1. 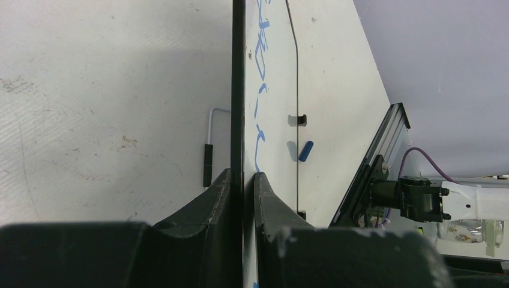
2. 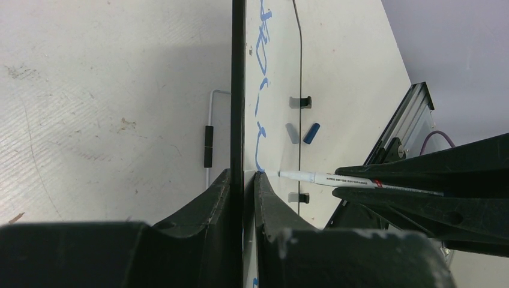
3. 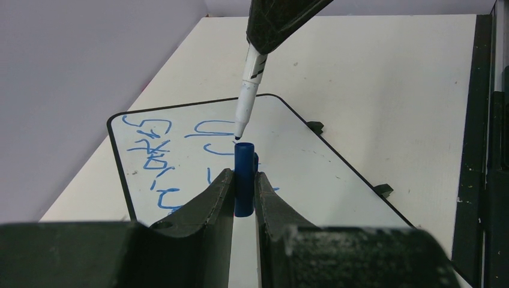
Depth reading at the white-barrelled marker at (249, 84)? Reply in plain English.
12.8cm from the camera.
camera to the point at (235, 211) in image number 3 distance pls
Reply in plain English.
About 15.0cm from the camera.
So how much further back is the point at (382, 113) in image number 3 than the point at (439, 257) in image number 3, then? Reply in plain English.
Approximately 41.6cm.
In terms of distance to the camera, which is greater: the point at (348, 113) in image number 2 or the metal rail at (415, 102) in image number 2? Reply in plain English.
That would be the metal rail at (415, 102) in image number 2.
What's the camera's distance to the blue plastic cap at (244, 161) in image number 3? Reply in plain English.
That's 14.1cm.
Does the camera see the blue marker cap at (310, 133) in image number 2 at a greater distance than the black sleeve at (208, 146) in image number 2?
Yep.
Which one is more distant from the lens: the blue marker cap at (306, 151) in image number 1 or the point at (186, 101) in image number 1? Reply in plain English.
It would be the blue marker cap at (306, 151) in image number 1.
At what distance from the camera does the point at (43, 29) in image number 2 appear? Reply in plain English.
It's 23.5cm away.
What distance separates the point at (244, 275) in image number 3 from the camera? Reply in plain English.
The camera is 23.9cm from the point at (244, 275) in image number 3.
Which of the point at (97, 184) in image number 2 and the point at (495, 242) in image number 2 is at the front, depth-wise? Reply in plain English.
The point at (495, 242) in image number 2 is closest.
